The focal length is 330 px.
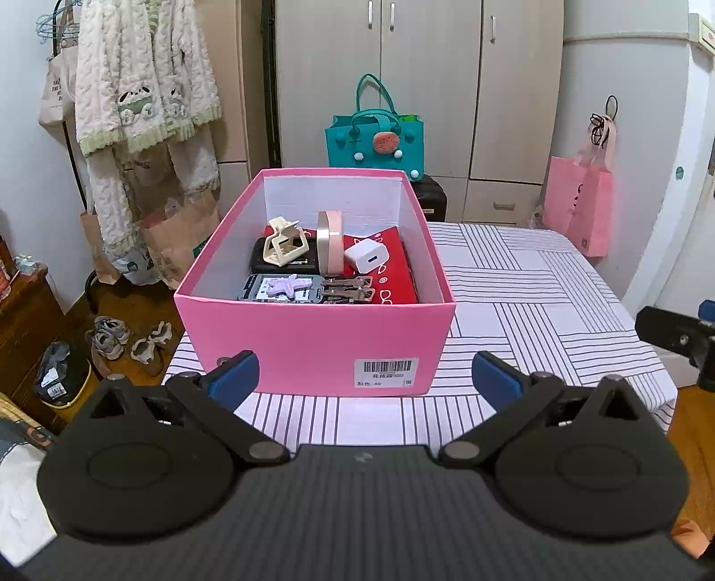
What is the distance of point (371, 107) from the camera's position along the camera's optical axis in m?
1.06

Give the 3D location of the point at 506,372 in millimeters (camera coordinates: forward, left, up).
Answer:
(106, -51, -34)

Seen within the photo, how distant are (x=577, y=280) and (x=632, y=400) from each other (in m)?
0.46

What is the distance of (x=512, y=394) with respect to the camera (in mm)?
98

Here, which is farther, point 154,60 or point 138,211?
point 138,211

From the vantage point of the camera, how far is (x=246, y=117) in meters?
1.17

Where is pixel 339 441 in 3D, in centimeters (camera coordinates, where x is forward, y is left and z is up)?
(24.6, 1.7, -13.4)

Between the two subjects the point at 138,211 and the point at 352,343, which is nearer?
the point at 352,343

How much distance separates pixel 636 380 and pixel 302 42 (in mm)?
1226

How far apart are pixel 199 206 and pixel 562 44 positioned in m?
1.55

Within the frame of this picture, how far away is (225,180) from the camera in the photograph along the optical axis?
1.31m

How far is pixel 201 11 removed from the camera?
2.762 ft

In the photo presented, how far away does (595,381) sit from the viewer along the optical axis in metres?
0.29

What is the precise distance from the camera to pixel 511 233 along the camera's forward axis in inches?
21.99

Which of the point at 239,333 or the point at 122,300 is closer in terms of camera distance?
the point at 239,333

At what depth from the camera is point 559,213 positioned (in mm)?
986

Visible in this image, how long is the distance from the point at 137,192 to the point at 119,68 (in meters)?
0.77

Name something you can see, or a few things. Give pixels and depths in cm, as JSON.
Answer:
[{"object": "white charger", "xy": [367, 255], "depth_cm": 40.3}, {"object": "pink box", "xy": [312, 339], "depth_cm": 23.7}, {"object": "round pink case", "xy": [329, 243], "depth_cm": 37.9}, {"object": "red pouch", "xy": [393, 267], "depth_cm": 40.0}, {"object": "striped table", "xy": [527, 286], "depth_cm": 42.9}, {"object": "cream hair clip", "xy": [286, 241], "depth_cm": 42.1}]
